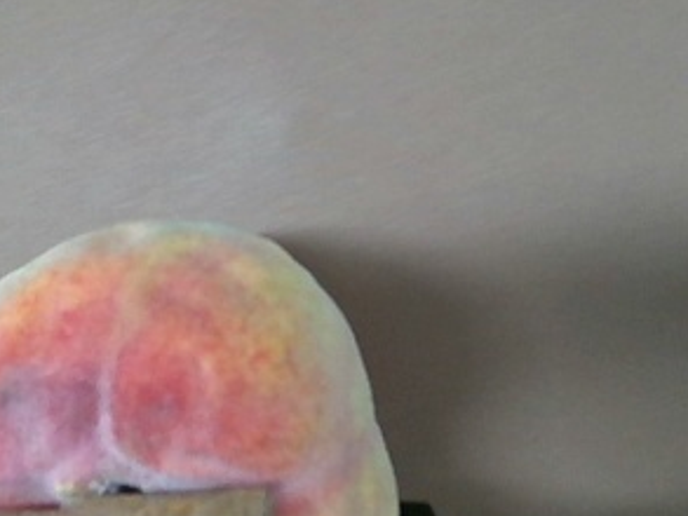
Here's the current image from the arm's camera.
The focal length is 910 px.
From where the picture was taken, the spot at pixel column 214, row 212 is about 7.2 in away.
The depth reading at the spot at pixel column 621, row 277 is 6.8 in.
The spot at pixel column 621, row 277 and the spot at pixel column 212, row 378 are 3.5 in apart.
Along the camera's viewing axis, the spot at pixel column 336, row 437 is 4.8 in out.
